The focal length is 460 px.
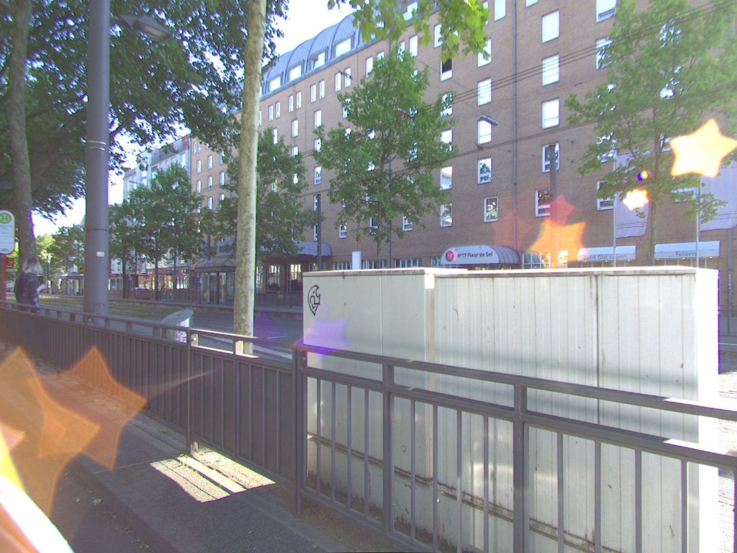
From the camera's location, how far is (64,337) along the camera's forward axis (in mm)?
6464

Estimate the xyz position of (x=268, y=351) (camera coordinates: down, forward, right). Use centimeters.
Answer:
(158, 998, -215)

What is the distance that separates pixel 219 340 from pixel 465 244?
974 inches

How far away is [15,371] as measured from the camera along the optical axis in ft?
24.5

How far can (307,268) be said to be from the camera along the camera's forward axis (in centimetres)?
314

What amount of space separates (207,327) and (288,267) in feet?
104

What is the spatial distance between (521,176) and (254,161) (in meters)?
28.9

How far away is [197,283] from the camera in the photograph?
65.4 meters

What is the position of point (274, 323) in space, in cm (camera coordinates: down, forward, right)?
(203, 2070, -421)

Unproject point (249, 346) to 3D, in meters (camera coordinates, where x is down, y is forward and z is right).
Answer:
(1.56, 10.63, -2.71)

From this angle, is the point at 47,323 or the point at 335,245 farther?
the point at 335,245

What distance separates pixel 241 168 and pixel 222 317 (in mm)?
22252

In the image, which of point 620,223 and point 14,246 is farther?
point 620,223

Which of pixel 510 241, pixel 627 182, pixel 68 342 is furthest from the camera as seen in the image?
pixel 510 241

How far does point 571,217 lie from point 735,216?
973 centimetres

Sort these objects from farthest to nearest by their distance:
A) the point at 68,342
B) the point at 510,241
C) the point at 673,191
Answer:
the point at 510,241
the point at 673,191
the point at 68,342

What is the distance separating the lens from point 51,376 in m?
6.92

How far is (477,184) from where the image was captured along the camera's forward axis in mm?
32895

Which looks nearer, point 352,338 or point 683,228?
point 352,338

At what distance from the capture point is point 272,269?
51.7 meters

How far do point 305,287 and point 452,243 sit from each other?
32.0 metres

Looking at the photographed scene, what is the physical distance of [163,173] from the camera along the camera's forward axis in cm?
3862

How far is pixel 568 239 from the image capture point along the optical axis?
27968 millimetres
